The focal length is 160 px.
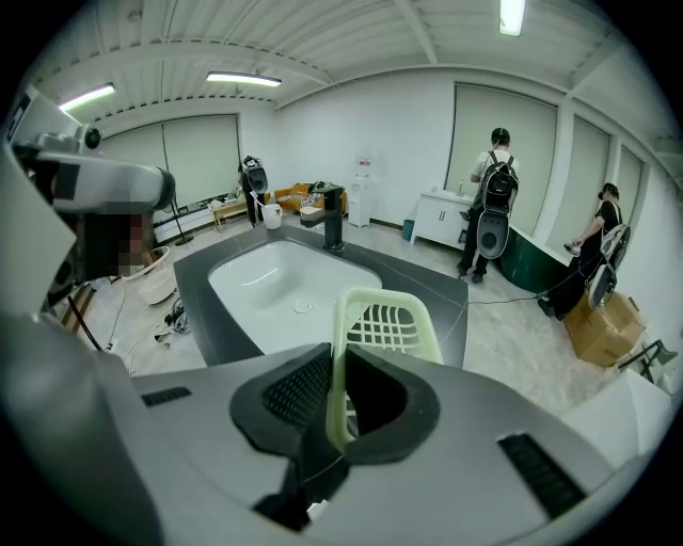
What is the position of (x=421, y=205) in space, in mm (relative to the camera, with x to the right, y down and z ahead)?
(1089, -839, 1963)

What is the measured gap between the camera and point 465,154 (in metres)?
1.668

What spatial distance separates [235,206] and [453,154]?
4.090 metres

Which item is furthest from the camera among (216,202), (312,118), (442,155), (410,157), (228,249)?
(216,202)

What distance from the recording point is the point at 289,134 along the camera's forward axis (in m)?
3.247

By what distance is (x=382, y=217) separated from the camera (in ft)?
9.481

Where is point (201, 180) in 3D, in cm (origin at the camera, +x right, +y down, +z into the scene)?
(-325.1, -203.0, 279.3)

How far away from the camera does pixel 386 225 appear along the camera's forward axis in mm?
2922

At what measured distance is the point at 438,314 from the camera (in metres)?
0.278

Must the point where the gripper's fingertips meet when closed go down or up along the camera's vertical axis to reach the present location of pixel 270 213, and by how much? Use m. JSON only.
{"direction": "up", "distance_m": 0.270}

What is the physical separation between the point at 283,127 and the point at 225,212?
264.6 cm

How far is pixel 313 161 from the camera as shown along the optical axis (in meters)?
3.248

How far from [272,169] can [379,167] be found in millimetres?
2988

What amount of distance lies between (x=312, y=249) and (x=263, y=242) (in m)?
0.201

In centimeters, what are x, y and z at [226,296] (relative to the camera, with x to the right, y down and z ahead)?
(-29.2, 7.7, 36.2)

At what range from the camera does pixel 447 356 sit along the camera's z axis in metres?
0.205

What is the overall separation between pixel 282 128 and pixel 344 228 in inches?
132.43

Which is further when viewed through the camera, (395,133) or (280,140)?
(280,140)

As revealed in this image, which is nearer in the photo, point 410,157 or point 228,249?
point 228,249

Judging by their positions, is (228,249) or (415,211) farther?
(415,211)

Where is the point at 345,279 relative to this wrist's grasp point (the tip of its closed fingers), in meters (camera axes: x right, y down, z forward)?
(0.020, -0.020, 0.319)

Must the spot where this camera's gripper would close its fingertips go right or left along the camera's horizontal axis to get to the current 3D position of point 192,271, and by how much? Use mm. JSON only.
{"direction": "left", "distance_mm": 442}

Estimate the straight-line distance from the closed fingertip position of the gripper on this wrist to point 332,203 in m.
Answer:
0.387

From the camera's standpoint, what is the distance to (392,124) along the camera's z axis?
2017mm

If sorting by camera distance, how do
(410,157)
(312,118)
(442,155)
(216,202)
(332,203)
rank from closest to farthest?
(332,203)
(442,155)
(410,157)
(312,118)
(216,202)

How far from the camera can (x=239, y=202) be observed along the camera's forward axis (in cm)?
308.1

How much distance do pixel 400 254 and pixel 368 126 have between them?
229.9 centimetres
